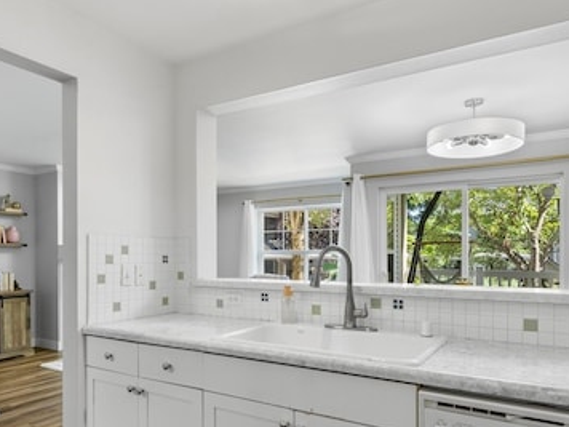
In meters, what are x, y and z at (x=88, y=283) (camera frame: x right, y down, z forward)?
(-0.94, 0.34, 2.04)

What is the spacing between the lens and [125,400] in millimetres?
1831

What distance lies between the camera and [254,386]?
1.50 meters

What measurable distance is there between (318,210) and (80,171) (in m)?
5.02

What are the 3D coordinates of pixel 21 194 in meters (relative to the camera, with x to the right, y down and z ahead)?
(-3.50, -0.23, 5.77)

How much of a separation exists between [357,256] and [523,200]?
1.83 meters

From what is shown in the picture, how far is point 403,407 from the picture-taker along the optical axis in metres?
1.24

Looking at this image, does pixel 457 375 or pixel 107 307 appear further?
pixel 107 307

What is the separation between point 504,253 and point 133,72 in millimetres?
4039

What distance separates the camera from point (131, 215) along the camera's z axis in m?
2.32

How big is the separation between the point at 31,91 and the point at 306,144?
2.62 m

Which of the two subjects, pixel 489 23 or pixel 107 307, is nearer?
pixel 489 23

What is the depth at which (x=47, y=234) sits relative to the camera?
5759 mm

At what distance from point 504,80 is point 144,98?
92.1 inches

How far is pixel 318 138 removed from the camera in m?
4.58

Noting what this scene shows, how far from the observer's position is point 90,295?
6.73 feet

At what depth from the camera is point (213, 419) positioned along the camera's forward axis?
1.58m

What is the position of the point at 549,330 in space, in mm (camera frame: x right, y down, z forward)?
(975, 438, 1612)

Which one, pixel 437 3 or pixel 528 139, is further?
pixel 528 139

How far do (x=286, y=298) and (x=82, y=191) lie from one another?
3.61ft

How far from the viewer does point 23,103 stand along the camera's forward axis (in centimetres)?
340

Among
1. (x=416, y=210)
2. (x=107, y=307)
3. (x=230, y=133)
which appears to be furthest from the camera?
(x=416, y=210)

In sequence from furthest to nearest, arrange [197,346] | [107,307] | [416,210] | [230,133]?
[416,210] > [230,133] > [107,307] > [197,346]
